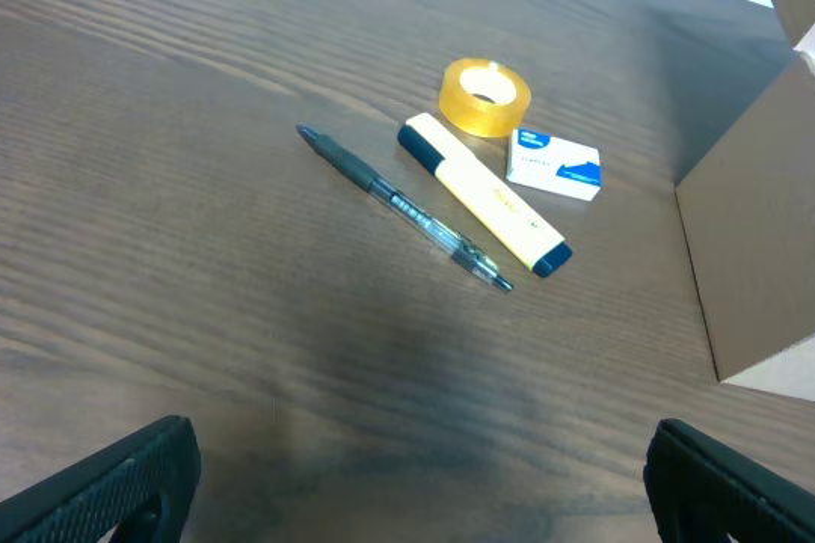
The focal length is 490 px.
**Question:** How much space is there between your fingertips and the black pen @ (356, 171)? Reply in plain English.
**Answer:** About 184 mm.

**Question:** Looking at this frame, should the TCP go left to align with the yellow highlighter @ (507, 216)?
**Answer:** No

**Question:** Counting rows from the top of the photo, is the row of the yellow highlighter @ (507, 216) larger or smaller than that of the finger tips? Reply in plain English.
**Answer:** The row number is smaller for the yellow highlighter @ (507, 216).

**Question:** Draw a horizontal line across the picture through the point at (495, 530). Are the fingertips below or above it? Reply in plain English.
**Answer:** In the picture, the fingertips are above the point at (495, 530).

